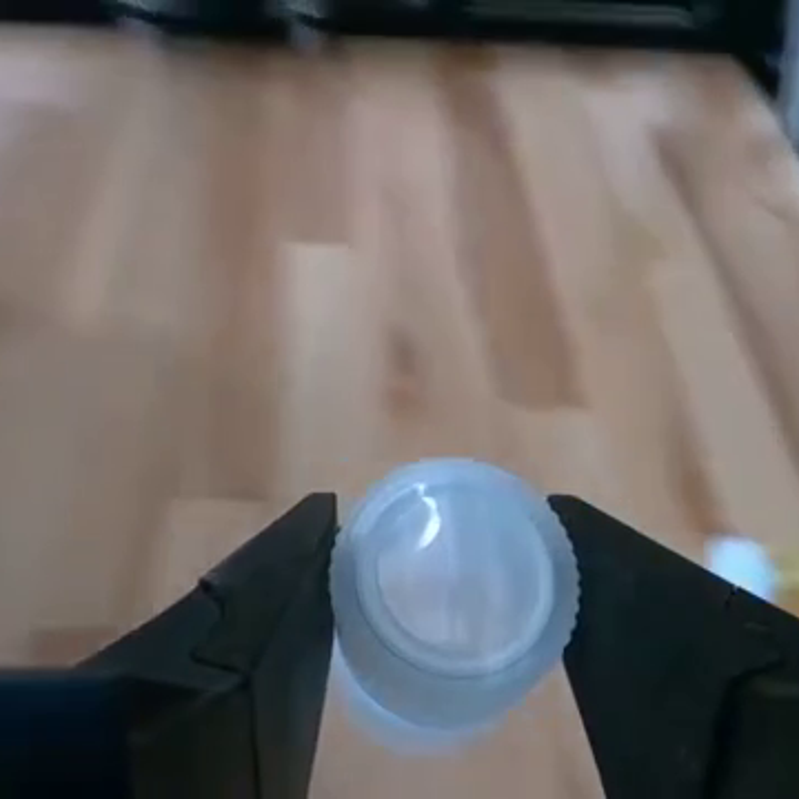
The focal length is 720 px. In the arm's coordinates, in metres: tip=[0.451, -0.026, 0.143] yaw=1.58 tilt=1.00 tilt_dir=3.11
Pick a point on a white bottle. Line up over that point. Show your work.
White bottle: at (449, 589)
Spot straight below the gripper: (455, 530)
Gap right in the image ≈ -0.004 m
Gap up in the image ≈ -0.015 m
Image right, in the arm's axes = (cos(yaw), sin(yaw)) = (cos(1.58), sin(1.58)) = (-0.009, 1.000)
Image up, in the arm's axes = (-sin(yaw), cos(yaw)) = (-1.000, -0.009)
Move = gap right * image right + gap up * image up = -0.004 * (-0.009, 1.000) + (-0.015) * (-1.000, -0.009) = (0.015, -0.004) m
Goal = tip + move = (0.451, -0.026) + (0.015, -0.004) = (0.466, -0.030) m
Length of the move = sqrt(0.015^2 + (-0.004)^2) = 0.016 m
Lined up already (within 0.02 m)? 0.016 < 0.02, so yes
